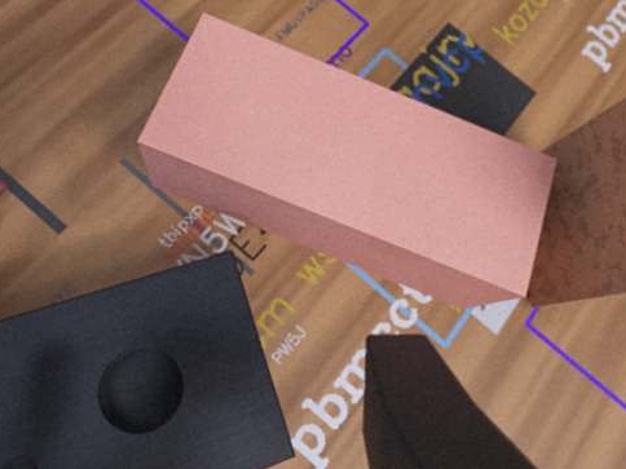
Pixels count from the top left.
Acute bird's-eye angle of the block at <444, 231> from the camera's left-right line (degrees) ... 20°
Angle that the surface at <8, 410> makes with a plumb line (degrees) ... 90°
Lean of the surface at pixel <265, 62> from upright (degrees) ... 90°
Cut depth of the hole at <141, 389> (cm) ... 1 cm
